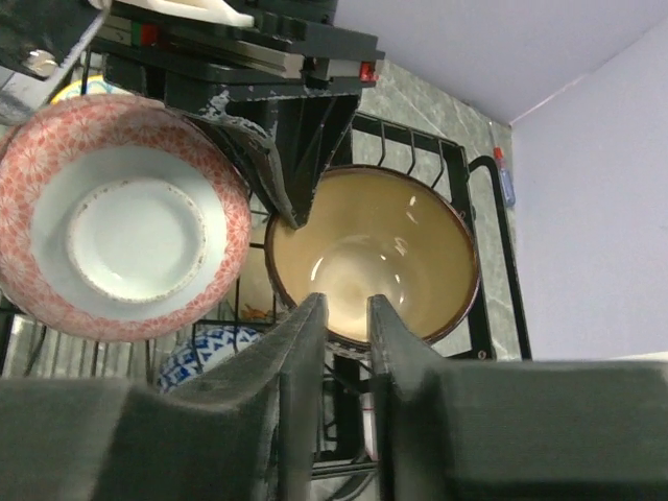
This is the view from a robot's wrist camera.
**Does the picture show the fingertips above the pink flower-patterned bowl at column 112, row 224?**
No.

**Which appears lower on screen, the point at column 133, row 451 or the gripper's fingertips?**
The point at column 133, row 451 is lower in the camera image.

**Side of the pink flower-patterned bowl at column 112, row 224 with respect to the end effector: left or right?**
I'd say left.

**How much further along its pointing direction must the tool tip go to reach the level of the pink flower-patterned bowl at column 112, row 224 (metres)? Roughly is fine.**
About 0.03 m.

